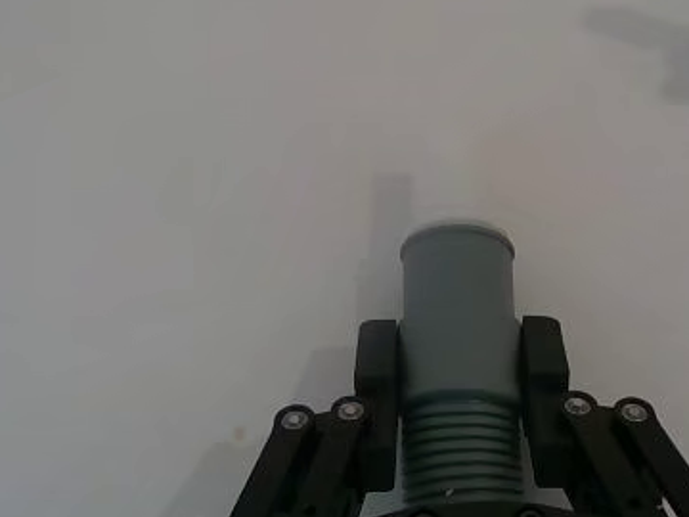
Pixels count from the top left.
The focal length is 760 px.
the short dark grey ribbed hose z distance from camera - 13.8 centimetres
